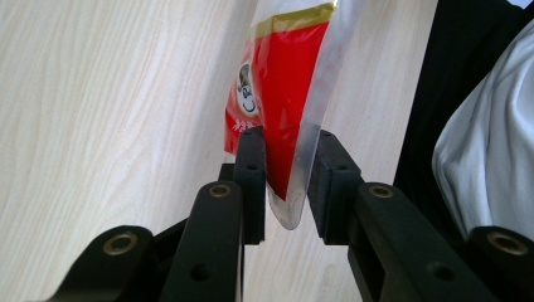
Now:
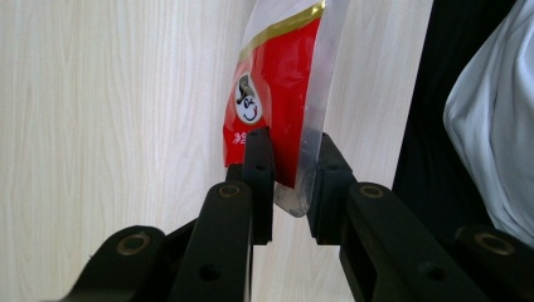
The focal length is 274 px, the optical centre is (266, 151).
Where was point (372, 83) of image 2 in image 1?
[365, 104]
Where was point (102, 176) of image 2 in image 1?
[0, 167]
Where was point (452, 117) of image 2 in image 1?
[443, 161]
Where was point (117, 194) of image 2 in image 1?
[15, 195]
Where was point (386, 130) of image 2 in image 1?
[377, 158]
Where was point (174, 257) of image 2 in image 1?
on the gripper
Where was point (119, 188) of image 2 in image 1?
[20, 186]
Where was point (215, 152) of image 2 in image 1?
[168, 157]
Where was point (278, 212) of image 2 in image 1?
hidden
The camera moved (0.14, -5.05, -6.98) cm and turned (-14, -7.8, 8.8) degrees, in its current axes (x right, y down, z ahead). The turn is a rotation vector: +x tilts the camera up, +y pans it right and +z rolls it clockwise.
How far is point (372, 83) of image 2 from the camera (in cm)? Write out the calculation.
In image 1: (365, 104)
Lens distortion: small
Without the rotation = (365, 104) rotated by (14, 7.8, -8.8) degrees = (405, 4)
Shift in y = 4 - 83 = -79 px
Pixels from centre = 4 - 151 = -147 px
Depth = (focal length * move down - pixels from centre * move ahead) / shift = (274 * (-5.05) - (-147) * (-6.98)) / (-79) = (-1383.7 - 1026.06) / (-79) = -2409.76 / (-79) = 30.5 cm
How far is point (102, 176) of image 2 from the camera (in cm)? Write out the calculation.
In image 1: (0, 167)
Lens distortion: small
Without the rotation = (0, 167) rotated by (14, 7.8, -8.8) degrees = (65, 135)
Shift in y = 135 - 176 = -41 px
Pixels from centre = 135 - 151 = -16 px
Depth = (focal length * move down - pixels from centre * move ahead) / shift = (274 * (-5.05) - (-16) * (-6.98)) / (-41) = (-1383.7 - 111.68) / (-41) = -1495.38 / (-41) = 36.5 cm
